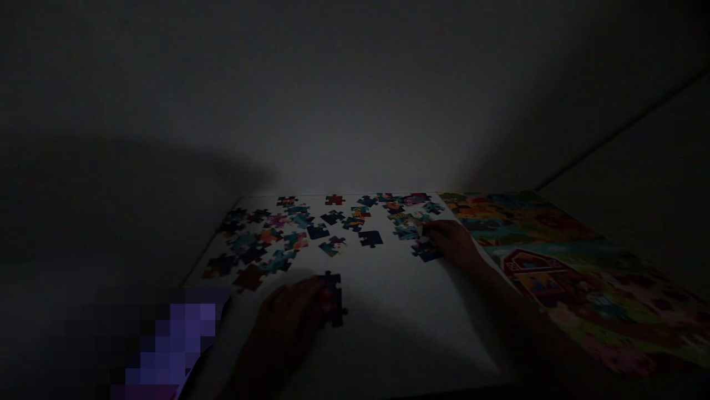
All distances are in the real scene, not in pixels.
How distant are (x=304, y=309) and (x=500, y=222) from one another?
504 millimetres

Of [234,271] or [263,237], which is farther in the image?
[263,237]

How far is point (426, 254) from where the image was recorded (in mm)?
355

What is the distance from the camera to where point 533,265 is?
0.344m

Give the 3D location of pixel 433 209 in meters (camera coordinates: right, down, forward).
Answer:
(0.221, 0.033, 0.467)

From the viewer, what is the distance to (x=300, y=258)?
0.337 m

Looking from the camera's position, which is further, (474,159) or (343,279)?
(474,159)

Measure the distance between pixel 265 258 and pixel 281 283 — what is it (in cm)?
7.4

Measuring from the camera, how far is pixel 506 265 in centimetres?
34.1

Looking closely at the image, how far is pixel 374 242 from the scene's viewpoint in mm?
374

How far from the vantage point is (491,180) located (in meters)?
0.540

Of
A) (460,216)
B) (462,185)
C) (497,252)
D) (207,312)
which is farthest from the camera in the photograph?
(462,185)

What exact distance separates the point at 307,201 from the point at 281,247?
0.178m

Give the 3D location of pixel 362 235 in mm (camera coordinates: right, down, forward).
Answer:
(24, 102, 388)

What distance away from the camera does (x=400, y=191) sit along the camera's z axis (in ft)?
1.707

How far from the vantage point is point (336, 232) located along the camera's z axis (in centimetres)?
39.4

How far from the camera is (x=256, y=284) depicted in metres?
0.295

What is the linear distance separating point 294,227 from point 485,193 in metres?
0.579

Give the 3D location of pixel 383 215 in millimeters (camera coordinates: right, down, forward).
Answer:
(79, 51, 441)

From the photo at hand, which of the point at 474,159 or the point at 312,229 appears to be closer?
the point at 312,229

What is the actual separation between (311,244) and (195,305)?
0.211 meters

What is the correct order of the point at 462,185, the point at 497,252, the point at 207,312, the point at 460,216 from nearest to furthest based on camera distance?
the point at 207,312 < the point at 497,252 < the point at 460,216 < the point at 462,185

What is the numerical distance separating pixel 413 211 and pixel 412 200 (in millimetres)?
51
